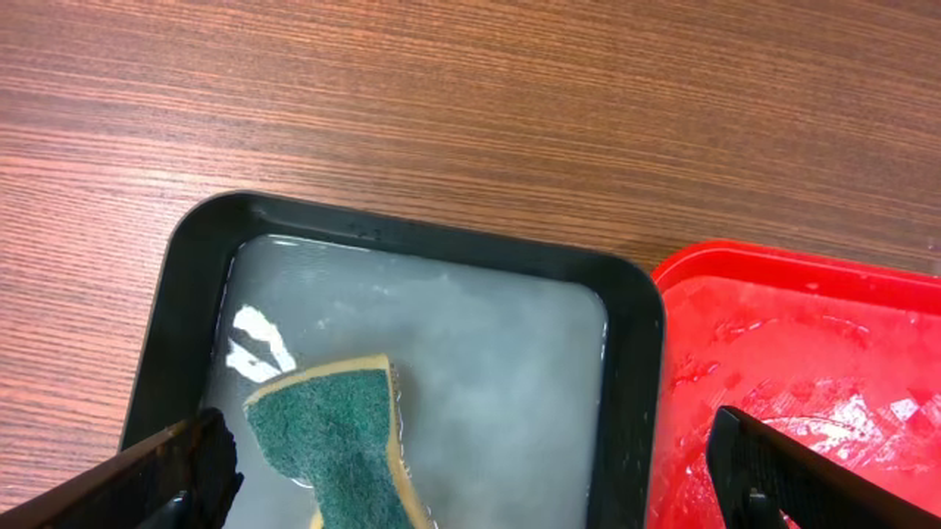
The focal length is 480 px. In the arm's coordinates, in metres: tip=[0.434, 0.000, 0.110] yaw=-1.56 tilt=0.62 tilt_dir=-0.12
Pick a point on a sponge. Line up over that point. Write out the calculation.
Sponge: at (321, 416)
Where the gripper would land: (445, 384)
Offset right in the image ≈ -0.046 m
Offset up in the image ≈ -0.010 m
Image right, in the arm's axes = (cos(yaw), sin(yaw)) = (cos(-1.56), sin(-1.56)) = (0.011, -1.000)
Image up, in the arm's axes = (-sin(yaw), cos(yaw)) = (1.000, 0.011)
Move = offset right · image right + offset up · image up = -0.046 · (0.011, -1.000) + (-0.010) · (1.000, 0.011) = (-0.011, 0.046) m
New position = tip + move = (0.434, 0.000) + (-0.011, 0.046) = (0.423, 0.046) m
Length of the move = √((-0.011)² + 0.046²) = 0.047 m
Lined up to begin with (within 0.02 m)? 0.047 ≥ 0.02, so no
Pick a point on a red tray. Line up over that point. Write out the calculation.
Red tray: at (804, 331)
Where the gripper would land: (445, 384)
Offset right in the image ≈ 0.175 m
Offset up in the image ≈ 0.024 m
Image right, in the arm's axes = (cos(yaw), sin(yaw)) = (cos(-1.56), sin(-1.56)) = (0.011, -1.000)
Image up, in the arm's axes = (-sin(yaw), cos(yaw)) = (1.000, 0.011)
Move = offset right · image right + offset up · image up = 0.175 · (0.011, -1.000) + 0.024 · (1.000, 0.011) = (0.026, -0.175) m
New position = tip + move = (0.434, 0.000) + (0.026, -0.175) = (0.460, -0.175) m
Length of the move = √(0.026² + (-0.175)²) = 0.177 m
Lined up to begin with (within 0.02 m)? 0.177 ≥ 0.02, so no
